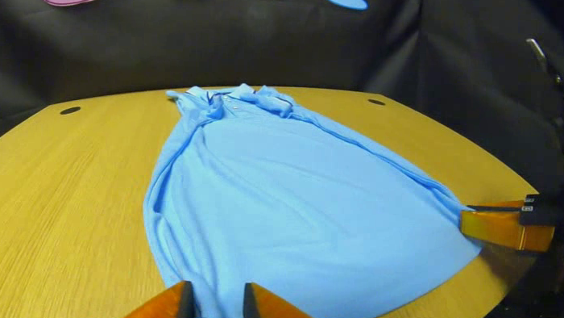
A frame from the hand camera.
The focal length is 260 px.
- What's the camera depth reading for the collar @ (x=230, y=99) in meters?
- 0.510 meters.
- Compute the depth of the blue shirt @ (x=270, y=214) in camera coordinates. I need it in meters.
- 0.210 meters.
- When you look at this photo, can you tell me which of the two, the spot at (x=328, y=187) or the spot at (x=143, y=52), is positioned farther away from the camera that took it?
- The spot at (x=143, y=52).
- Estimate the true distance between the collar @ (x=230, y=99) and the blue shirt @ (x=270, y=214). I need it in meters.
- 0.367 meters.
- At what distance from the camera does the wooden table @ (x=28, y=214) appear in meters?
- 0.150 meters.
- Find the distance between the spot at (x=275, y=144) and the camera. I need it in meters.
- 0.338 meters.
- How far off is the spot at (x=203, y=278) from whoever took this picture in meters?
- 0.140 meters.
